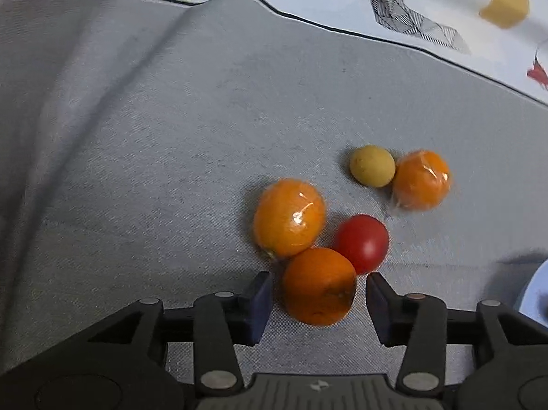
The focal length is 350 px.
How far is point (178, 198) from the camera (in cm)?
17.4
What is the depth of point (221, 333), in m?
0.08
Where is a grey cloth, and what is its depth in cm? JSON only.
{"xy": [126, 130], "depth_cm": 17.5}
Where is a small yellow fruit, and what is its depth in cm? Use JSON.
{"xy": [371, 164], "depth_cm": 21.0}
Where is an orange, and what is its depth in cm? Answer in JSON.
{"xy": [319, 280], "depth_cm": 15.2}
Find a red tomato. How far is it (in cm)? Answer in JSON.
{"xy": [363, 241], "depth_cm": 18.2}
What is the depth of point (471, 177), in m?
0.26
